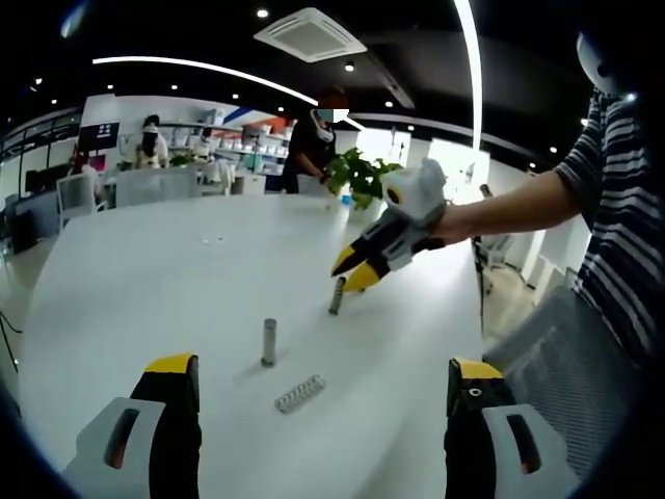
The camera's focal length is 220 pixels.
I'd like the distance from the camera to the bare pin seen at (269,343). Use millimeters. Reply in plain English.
The range from the camera to the bare pin seen at (269,343) is 193mm.
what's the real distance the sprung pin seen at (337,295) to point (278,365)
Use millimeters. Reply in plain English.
As the crow flies, the sprung pin seen at (337,295) to point (278,365) is 129mm.
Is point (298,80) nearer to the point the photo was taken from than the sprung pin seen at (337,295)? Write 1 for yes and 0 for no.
0
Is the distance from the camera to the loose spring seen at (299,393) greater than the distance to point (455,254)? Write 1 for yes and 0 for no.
0
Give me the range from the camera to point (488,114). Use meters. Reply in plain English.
Point (488,114) is at a depth of 2.828m.
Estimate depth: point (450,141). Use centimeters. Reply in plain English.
The depth of point (450,141) is 410.6cm.
